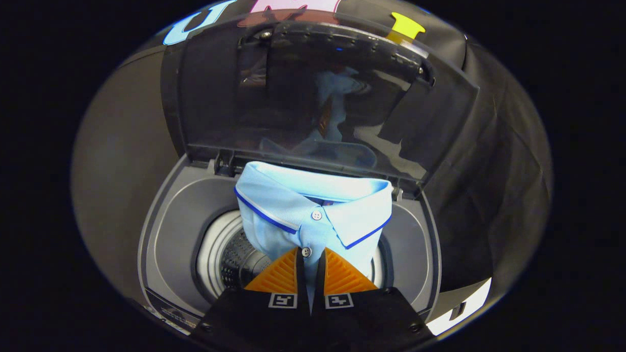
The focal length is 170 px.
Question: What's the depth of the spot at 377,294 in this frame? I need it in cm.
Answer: 5.7 cm

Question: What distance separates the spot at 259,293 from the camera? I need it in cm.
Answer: 5.9 cm

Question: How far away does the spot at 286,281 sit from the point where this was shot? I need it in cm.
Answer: 8.1 cm

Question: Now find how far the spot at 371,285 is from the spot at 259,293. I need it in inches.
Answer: 2.5 in

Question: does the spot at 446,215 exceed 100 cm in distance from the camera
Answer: no

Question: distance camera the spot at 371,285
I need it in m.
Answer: 0.073 m

